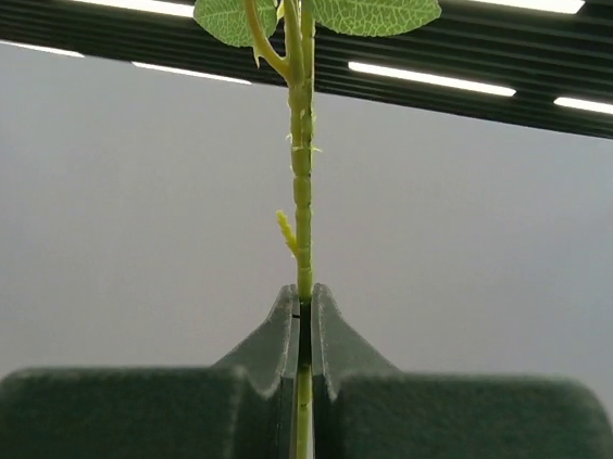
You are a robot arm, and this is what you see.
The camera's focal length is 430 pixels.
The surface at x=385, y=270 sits 640 mm from the camera.
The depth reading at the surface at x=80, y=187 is 701 mm.
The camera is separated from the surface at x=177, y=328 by 678 mm.
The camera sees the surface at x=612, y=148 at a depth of 601 mm.
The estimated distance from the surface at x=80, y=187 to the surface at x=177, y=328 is 281 mm.
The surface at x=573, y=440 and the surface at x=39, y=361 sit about 852 mm from each other.
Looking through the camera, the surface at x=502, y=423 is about 31 mm away.
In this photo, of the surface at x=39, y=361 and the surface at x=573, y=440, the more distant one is the surface at x=39, y=361.
